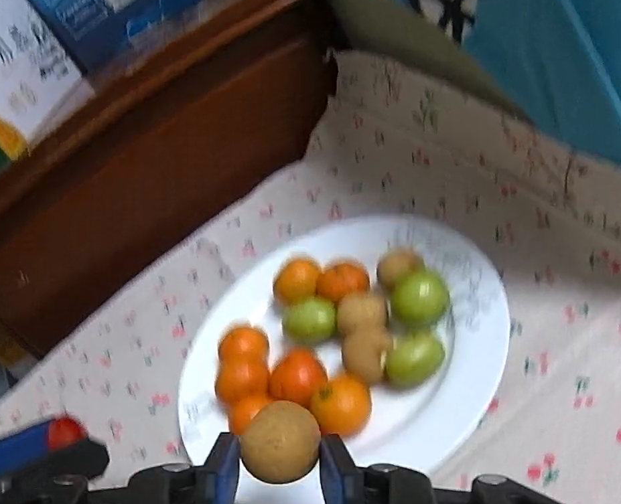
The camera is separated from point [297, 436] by 13.6 cm.
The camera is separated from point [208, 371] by 31.1 cm.
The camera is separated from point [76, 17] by 56.2 cm.
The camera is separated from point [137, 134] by 41.8 cm.
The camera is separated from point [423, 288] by 25.8 cm.
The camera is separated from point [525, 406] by 21.0 cm.
